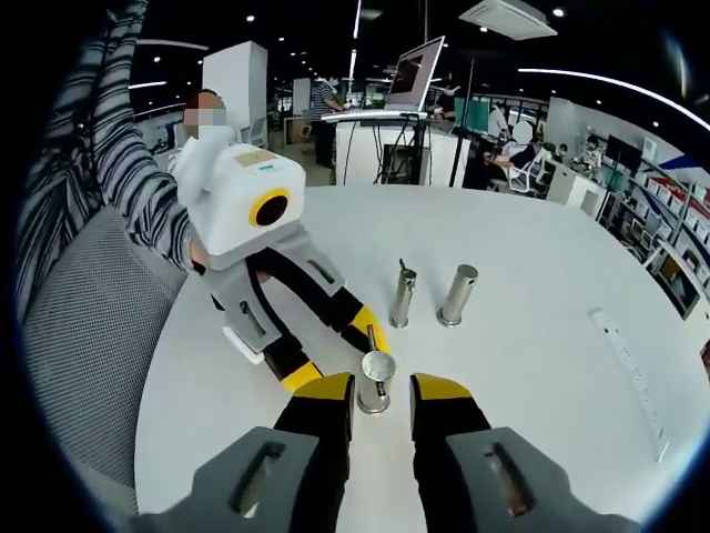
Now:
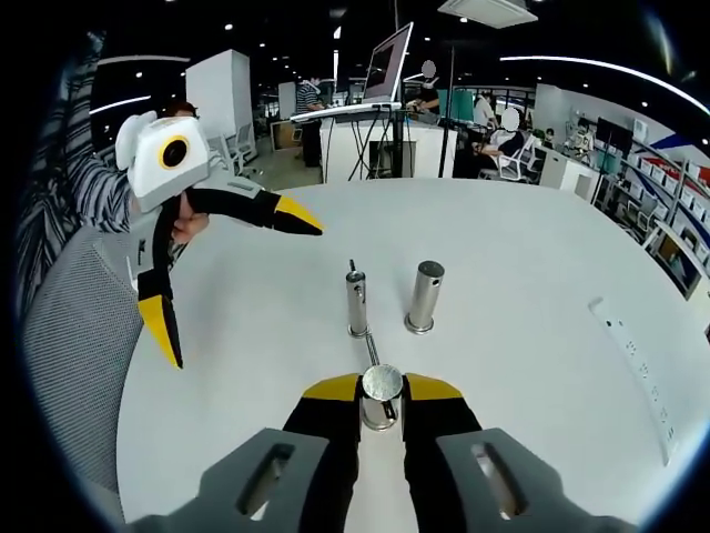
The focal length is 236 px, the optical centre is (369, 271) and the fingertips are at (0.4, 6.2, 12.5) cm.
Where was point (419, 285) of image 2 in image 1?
[456, 284]
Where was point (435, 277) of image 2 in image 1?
[471, 277]
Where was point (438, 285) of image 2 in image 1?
[472, 285]
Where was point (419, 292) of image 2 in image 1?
[455, 290]
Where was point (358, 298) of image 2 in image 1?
[409, 292]
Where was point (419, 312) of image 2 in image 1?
[453, 307]
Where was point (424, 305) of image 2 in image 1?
[457, 302]
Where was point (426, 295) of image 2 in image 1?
[461, 293]
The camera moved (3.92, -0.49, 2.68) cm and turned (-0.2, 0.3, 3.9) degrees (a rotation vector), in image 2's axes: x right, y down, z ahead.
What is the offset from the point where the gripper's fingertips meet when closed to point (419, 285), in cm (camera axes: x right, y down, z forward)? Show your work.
In image 1: (456, 284)
Lens distortion: too large to triangulate
Depth ≈ 17.3 cm
Right of the camera = (x - centre x) × depth / focal length = (419 - 369) × 17.3 / 236 = 3.7 cm
Down from the camera = (y - centre y) × depth / focal length = (285 - 271) × 17.3 / 236 = 1.0 cm
Offset = (right, down, depth) - fingertips = (3.7, 1.0, 17.3) - (0.4, 6.2, 12.5) = (3.3, -5.2, 4.8) cm
Between the fingers? no
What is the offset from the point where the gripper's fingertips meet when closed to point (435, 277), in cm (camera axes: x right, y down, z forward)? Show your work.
In image 1: (471, 277)
Lens distortion: too large to triangulate
Depth ≈ 16.1 cm
Right of the camera = (x - centre x) × depth / focal length = (435 - 369) × 16.1 / 236 = 4.5 cm
Down from the camera = (y - centre y) × depth / focal length = (277 - 271) × 16.1 / 236 = 0.4 cm
Offset = (right, down, depth) - fingertips = (4.5, 0.4, 16.1) - (0.4, 6.2, 12.5) = (4.1, -5.8, 3.6) cm
Between the fingers? no
